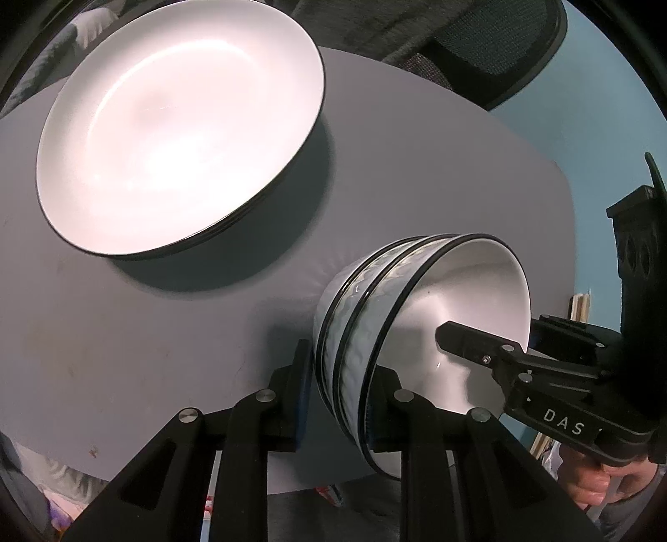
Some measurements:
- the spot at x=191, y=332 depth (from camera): 0.15 metres.
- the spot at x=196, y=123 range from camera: 0.12 metres.
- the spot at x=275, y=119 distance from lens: 0.13 metres.
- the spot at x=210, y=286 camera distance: 0.15 metres.
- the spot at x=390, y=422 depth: 0.07 metres.
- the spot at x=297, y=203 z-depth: 0.16 metres.
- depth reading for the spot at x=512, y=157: 0.23 metres.
